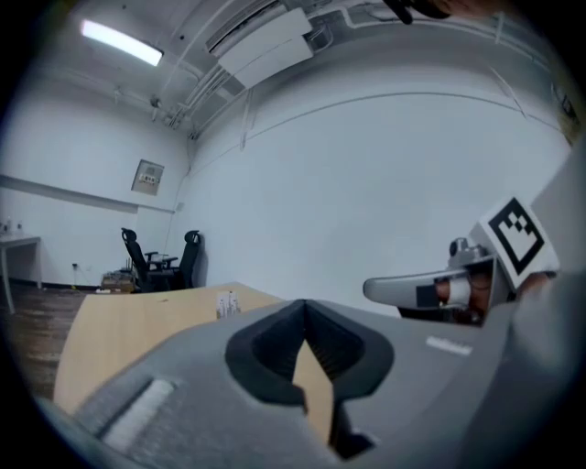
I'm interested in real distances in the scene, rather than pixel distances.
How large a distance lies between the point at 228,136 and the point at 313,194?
5.131 ft

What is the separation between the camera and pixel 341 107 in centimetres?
74.5

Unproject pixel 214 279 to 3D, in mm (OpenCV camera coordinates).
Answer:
(-819, 470, 1212)

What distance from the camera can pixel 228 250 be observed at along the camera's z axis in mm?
1135

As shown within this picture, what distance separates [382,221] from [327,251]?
0.310 m

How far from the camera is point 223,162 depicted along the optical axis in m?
1.392

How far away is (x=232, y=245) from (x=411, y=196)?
1.269 meters

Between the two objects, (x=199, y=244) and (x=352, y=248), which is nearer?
(x=352, y=248)

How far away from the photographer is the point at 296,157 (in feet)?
2.898

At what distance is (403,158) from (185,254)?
2.138m

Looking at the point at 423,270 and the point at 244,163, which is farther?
the point at 244,163

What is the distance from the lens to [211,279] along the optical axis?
1.243 metres

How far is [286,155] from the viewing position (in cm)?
93.2

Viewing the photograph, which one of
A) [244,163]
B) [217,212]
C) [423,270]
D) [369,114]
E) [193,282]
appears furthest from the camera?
[193,282]

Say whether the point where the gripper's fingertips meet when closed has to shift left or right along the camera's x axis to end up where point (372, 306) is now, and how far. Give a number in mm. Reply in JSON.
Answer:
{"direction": "right", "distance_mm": 341}

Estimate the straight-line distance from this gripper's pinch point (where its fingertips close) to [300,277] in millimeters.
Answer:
685

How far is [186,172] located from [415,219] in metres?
3.209

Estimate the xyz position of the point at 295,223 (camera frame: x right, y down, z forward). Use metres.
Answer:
(-0.013, -0.056, 0.826)

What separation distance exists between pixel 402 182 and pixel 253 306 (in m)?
0.982

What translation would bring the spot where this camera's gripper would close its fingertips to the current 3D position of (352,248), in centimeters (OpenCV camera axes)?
(25.8, 2.6, 53.8)

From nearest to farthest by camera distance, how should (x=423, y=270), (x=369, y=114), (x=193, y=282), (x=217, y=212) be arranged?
(x=423, y=270)
(x=369, y=114)
(x=217, y=212)
(x=193, y=282)

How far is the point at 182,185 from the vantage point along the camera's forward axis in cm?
202.6

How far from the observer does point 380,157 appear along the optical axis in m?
0.615

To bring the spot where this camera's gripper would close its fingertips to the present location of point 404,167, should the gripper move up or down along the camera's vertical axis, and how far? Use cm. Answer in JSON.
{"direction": "up", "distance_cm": 38.0}

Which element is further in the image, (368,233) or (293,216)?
(293,216)

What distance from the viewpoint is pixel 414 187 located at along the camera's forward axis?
52.6cm

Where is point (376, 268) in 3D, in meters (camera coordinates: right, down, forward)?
(0.367, 0.169, 0.580)
